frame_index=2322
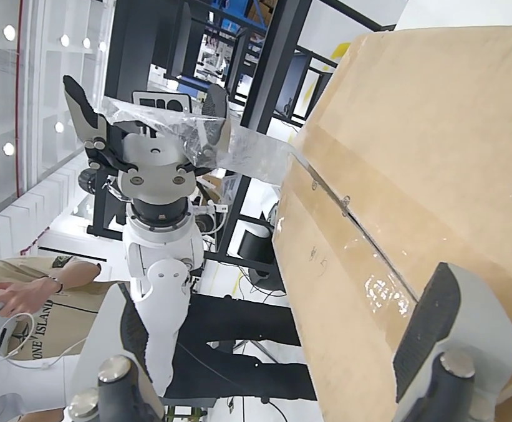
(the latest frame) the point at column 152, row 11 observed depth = 31.2 inches.
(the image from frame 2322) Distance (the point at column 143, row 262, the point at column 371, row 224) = 12.8 inches.
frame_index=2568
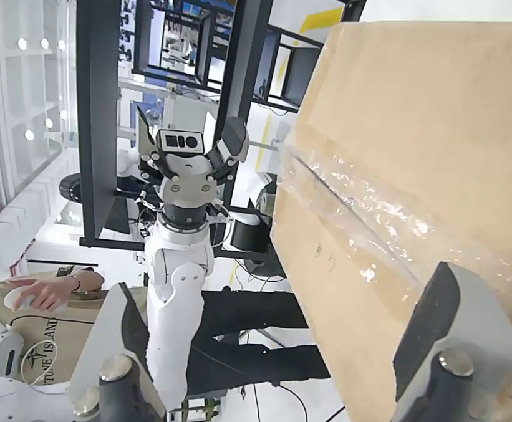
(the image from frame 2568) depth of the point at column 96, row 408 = 2.8 inches.
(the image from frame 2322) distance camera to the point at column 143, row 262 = 16.1 inches.
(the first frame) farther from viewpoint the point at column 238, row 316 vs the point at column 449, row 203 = The point at column 238, row 316.
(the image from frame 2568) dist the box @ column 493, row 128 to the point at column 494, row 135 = 0.1 inches.
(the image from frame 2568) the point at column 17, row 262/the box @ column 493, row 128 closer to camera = The box @ column 493, row 128.
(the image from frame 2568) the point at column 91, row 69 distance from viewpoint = 26.3 inches.
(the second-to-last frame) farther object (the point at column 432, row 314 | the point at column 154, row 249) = The point at column 154, row 249.
